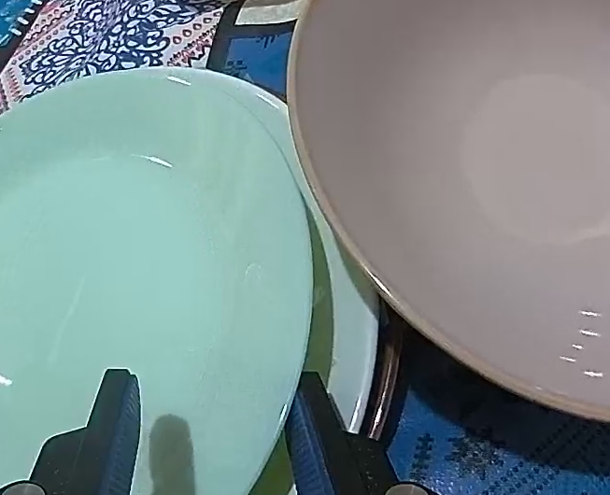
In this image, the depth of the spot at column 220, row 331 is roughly 13.7 centimeters.
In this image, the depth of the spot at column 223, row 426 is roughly 12.2 centimeters.
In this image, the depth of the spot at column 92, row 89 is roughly 18.5 centimeters.
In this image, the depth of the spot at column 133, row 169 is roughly 17.5 centimeters.
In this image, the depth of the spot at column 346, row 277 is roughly 14.0 centimeters.
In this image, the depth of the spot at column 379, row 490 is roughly 8.0 centimeters.
